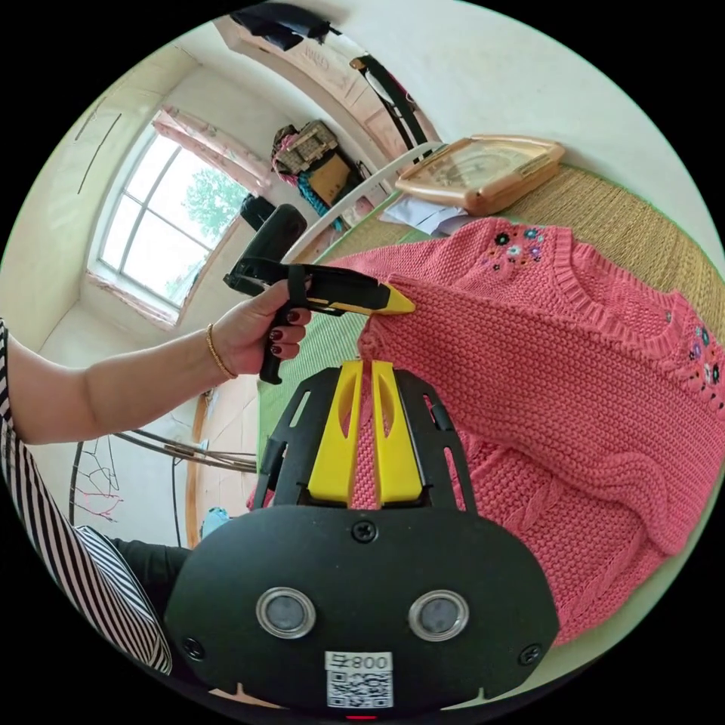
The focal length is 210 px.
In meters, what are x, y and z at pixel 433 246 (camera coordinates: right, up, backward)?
(0.124, 0.229, -0.345)

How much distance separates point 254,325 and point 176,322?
147.86 inches

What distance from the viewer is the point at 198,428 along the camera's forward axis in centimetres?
299.7

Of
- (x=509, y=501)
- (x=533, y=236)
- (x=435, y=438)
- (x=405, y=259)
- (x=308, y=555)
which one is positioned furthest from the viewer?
(x=405, y=259)

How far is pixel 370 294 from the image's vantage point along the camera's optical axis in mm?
162

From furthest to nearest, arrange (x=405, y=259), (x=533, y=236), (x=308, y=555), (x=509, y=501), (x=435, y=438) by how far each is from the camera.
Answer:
(x=405, y=259) → (x=533, y=236) → (x=509, y=501) → (x=435, y=438) → (x=308, y=555)

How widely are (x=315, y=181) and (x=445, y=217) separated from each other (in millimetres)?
1810

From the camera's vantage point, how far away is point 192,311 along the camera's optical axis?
8.194ft

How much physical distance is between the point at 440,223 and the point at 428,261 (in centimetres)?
9.2

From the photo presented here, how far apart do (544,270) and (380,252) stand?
342mm

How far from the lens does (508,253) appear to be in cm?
24.4

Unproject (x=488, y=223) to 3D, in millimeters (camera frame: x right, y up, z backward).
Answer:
(195, 235, -259)

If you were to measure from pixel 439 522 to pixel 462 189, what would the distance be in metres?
0.463

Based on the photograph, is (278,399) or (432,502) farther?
(278,399)

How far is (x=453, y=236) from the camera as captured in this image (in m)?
0.300

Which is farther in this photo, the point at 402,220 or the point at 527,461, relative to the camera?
the point at 402,220

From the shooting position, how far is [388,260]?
0.415 metres

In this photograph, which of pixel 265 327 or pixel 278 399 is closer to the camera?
pixel 265 327

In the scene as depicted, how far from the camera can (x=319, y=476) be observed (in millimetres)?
64

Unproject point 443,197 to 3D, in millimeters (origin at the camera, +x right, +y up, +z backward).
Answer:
(153, 341, -323)

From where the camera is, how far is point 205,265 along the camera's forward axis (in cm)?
212.1

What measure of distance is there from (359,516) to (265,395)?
525mm

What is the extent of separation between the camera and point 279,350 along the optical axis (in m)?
0.187
